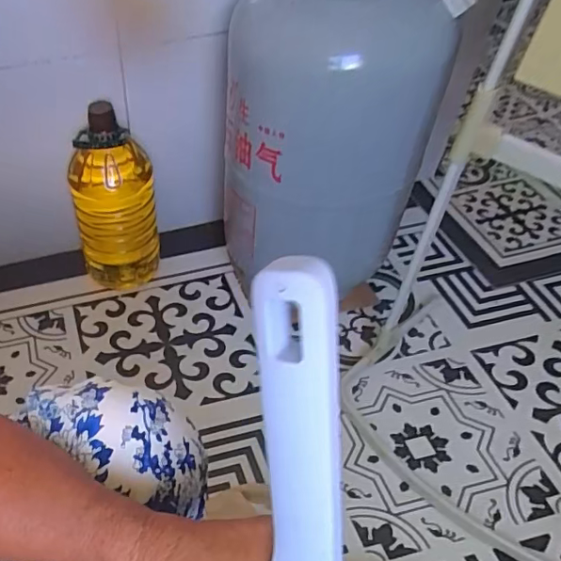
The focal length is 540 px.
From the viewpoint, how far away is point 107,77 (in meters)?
0.940

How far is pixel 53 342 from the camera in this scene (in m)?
0.977

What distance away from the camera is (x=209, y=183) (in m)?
1.182

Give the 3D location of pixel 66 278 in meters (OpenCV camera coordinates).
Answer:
(-0.454, -0.004, 1.082)

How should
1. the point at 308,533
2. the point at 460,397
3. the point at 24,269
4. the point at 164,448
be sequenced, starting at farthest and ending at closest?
the point at 24,269, the point at 460,397, the point at 164,448, the point at 308,533

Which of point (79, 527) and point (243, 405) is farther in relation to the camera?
point (243, 405)

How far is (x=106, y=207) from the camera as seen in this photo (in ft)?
3.339

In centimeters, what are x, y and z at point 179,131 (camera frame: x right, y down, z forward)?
(-20.9, -28.1, 109.1)

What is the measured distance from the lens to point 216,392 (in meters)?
0.931

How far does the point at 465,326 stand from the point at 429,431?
254 mm

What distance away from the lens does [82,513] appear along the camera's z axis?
0.272 m

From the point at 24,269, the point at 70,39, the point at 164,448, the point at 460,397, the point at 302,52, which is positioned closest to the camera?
the point at 164,448

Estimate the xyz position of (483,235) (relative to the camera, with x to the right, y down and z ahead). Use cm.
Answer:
(40.1, -7.5, 126.6)

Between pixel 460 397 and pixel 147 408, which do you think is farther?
pixel 460 397

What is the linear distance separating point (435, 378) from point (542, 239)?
0.453 m

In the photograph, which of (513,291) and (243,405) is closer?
(243,405)

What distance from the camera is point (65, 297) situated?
105.3 cm

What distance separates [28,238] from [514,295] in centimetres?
104.9

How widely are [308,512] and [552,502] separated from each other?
0.764 m

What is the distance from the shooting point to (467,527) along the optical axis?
0.809m

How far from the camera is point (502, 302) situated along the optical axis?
3.762 ft

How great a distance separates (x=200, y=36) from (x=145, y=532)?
0.889 meters

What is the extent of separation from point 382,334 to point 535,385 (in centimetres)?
25.9
